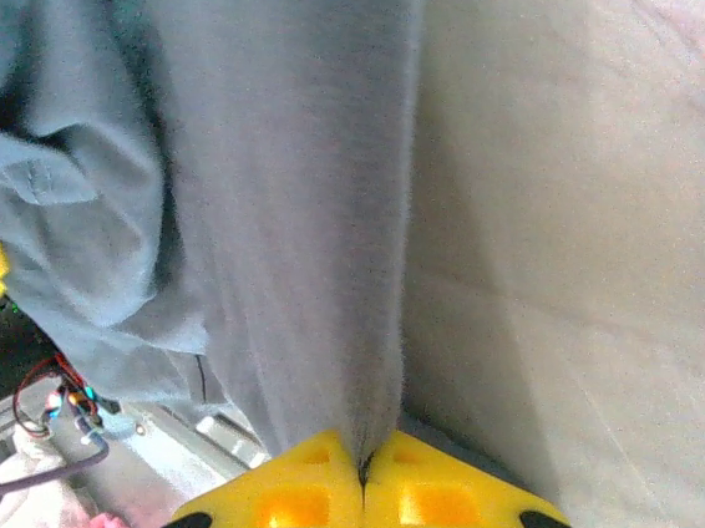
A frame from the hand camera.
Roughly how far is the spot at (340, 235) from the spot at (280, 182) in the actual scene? roughly 2.2 cm
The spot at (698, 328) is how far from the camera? roughly 8.7 cm
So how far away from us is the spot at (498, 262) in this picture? roughly 10.8 cm
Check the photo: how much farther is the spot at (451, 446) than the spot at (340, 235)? roughly 2.3 cm
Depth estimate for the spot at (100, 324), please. roughly 19.4 cm
